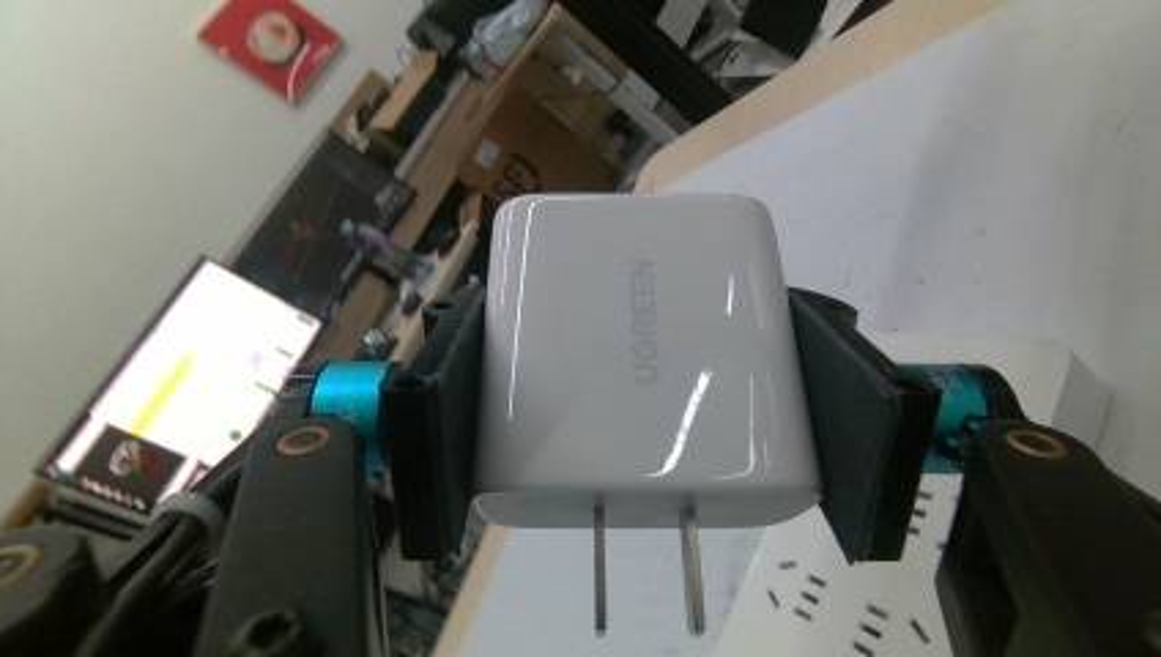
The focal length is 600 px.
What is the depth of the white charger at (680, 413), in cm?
8.9
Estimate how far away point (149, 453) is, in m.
1.431
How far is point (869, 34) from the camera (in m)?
0.456
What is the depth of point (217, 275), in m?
1.568
